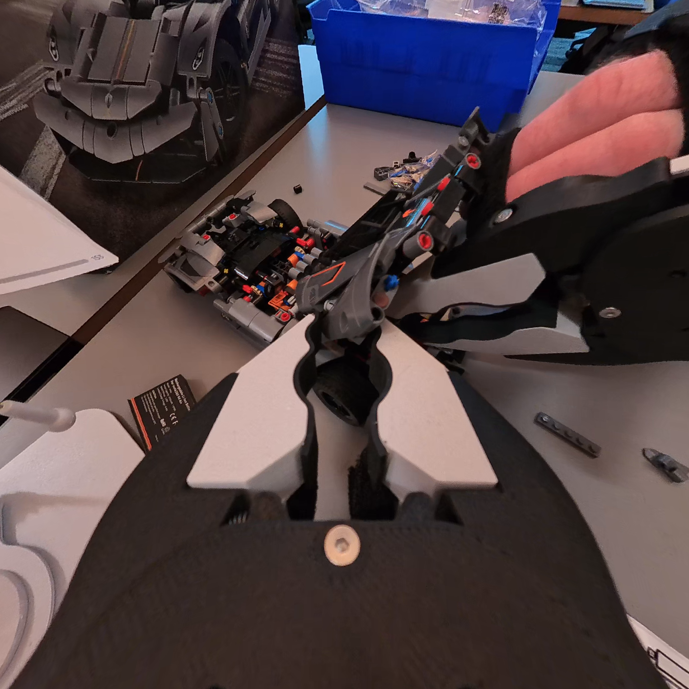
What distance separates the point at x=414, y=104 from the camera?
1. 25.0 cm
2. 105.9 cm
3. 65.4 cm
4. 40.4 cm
4. 40.4 cm
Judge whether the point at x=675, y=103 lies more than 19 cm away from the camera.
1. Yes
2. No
2. No
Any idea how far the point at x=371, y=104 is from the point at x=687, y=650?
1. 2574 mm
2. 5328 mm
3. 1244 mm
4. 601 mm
4. 601 mm
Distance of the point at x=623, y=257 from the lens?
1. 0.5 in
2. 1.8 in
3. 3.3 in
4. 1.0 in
3. 3.3 in
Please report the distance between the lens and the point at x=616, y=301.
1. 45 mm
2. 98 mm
2. 98 mm
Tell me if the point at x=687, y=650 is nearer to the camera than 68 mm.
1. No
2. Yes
1. No
